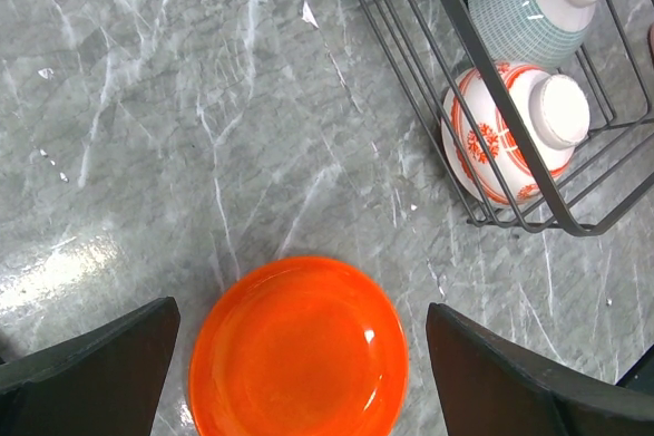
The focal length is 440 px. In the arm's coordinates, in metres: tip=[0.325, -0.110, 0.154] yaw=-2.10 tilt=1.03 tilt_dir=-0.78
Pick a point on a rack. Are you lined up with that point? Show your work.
Rack: pixel (407, 38)
Where the gripper would land if lowered vertically: (229, 306)
Gap right in the picture ≈ 0.109 m
Gap up in the picture ≈ 0.182 m
Picture right, in the arm's axes = (cos(yaw), sin(yaw)) = (cos(-2.10), sin(-2.10)) = (-0.505, -0.863)
Picture up, in the arm's axes = (-sin(yaw), cos(yaw)) = (0.863, -0.505)
Move = gap right × picture right + gap up × picture up = 0.109 × (-0.505, -0.863) + 0.182 × (0.863, -0.505) = (0.102, -0.186) m
Goal = tip + move = (0.325, -0.110) + (0.102, -0.186) = (0.427, -0.296) m
Length of the move = √(0.102² + (-0.186)²) = 0.212 m
Lined up (within 0.02 m)? 0.212 ≥ 0.02, so no
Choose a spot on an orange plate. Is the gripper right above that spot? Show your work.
Orange plate: pixel (301, 362)
Where the gripper would land if lowered vertically: (229, 306)
Gap right in the picture ≈ 0.051 m
Gap up in the picture ≈ -0.037 m
Picture right, in the arm's axes = (cos(yaw), sin(yaw)) = (cos(-2.10), sin(-2.10)) = (-0.505, -0.863)
Picture up, in the arm's axes = (-sin(yaw), cos(yaw)) = (0.863, -0.505)
Move = gap right × picture right + gap up × picture up = 0.051 × (-0.505, -0.863) + (-0.037) × (0.863, -0.505) = (-0.058, -0.025) m
Goal = tip + move = (0.325, -0.110) + (-0.058, -0.025) = (0.267, -0.135) m
Length of the move = √((-0.058)² + (-0.025)²) = 0.063 m
Lined up (within 0.02 m)? 0.063 ≥ 0.02, so no
